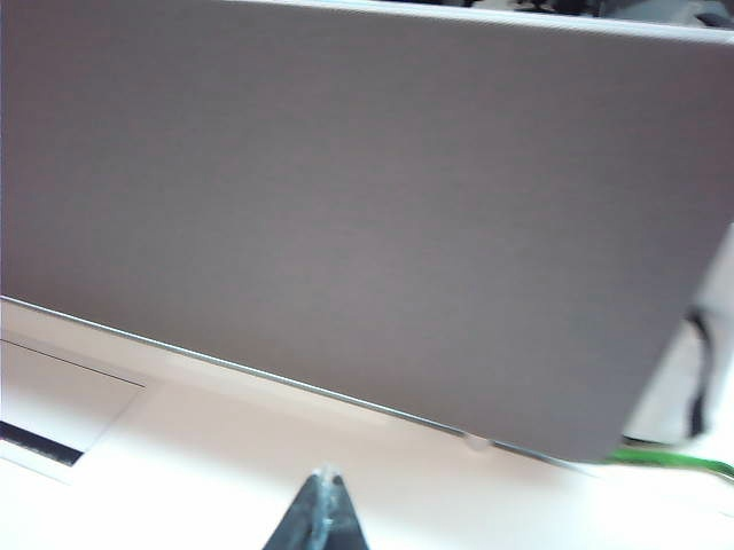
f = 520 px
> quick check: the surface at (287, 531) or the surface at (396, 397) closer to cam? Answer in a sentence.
The surface at (287, 531) is in front.
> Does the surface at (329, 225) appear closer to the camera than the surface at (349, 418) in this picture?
yep
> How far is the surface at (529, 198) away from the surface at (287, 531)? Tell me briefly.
Around 252 mm.
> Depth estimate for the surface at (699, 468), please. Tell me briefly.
Estimated at 441 mm.
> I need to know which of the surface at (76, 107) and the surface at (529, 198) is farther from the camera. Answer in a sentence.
My answer is the surface at (76, 107).
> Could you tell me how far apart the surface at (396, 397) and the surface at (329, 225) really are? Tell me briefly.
About 177 mm.
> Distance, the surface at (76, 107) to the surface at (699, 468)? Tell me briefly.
approx 565 mm
